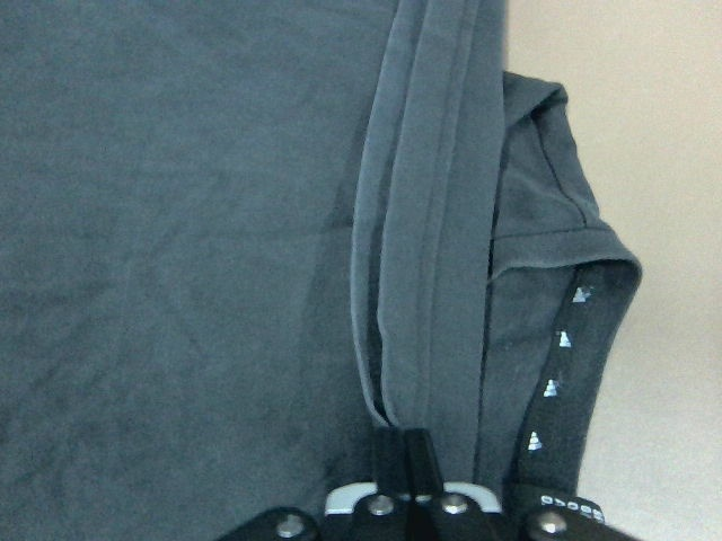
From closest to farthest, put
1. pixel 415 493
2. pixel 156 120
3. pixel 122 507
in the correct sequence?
1. pixel 415 493
2. pixel 122 507
3. pixel 156 120

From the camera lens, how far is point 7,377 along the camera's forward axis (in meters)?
0.192

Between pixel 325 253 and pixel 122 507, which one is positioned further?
pixel 325 253

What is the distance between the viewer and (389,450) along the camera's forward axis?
0.484ft

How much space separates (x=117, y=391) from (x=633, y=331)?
211mm

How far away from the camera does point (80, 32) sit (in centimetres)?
24.5

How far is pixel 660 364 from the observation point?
0.219 meters

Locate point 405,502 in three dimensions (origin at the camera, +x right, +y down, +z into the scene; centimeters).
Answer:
(1.0, 5.2, 11.6)

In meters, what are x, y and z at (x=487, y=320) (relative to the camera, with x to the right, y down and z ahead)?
(0.049, 0.020, 0.205)

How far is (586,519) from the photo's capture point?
4.15 inches

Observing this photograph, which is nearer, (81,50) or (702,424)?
(702,424)

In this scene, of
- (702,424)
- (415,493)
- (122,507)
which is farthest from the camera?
(702,424)

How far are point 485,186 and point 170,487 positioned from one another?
6.54 inches

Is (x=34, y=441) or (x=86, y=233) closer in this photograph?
(x=34, y=441)

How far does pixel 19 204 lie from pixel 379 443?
0.179m

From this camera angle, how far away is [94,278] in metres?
0.209

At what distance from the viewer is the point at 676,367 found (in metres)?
0.219

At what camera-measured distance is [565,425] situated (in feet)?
0.629

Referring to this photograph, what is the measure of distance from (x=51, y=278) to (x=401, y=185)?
0.143m

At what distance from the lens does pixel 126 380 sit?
7.73 inches

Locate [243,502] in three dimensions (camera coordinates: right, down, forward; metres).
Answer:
(-0.043, 0.084, 0.186)

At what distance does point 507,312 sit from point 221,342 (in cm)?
11.3

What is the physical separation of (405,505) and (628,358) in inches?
5.80
